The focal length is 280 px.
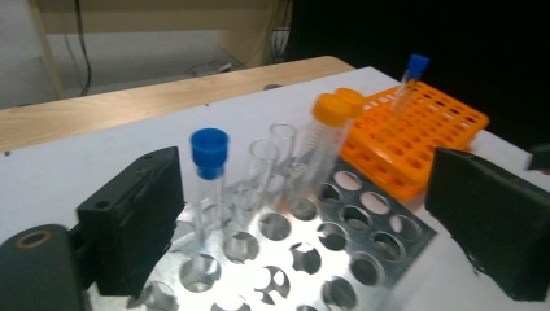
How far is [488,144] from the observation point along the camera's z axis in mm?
441

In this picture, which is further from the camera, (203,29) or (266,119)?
(203,29)

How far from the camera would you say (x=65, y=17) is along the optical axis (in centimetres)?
115.0

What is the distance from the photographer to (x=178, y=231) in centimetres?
14.1

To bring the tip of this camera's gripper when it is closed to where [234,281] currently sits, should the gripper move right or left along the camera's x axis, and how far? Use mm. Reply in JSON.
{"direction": "left", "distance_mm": 28}

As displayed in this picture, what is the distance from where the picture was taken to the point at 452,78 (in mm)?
1022

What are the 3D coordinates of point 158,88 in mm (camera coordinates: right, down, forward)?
(-169, -98, 410)

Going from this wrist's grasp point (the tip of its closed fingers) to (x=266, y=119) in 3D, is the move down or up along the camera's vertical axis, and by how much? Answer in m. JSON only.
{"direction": "up", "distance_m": 0.049}

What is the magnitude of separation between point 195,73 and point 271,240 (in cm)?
184.6

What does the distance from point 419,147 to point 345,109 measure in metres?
0.182

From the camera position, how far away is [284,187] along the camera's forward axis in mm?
180

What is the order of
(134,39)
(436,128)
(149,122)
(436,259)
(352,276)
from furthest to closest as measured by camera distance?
1. (134,39)
2. (436,128)
3. (149,122)
4. (436,259)
5. (352,276)

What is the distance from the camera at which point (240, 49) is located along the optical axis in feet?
6.649

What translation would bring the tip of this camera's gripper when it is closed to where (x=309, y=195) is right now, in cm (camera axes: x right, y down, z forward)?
(1.2, 2.3, 6.8)

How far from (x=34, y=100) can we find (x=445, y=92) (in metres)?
1.826

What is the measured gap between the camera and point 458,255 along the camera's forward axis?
264 millimetres

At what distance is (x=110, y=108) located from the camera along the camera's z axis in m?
0.353

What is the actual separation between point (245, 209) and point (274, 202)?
18 millimetres

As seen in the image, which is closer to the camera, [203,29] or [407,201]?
[407,201]

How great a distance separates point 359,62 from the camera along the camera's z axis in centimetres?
130.5

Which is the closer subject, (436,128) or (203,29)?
(436,128)

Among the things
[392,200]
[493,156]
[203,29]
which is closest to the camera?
[392,200]

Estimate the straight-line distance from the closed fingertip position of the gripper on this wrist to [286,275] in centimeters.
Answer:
6.1

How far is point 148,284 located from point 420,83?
0.468 meters

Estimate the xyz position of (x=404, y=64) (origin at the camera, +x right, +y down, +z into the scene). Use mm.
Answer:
(531, -376, 1150)

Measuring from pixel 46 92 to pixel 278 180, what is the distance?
1.714m

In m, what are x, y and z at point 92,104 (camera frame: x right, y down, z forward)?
(-0.228, -0.064, 0.351)
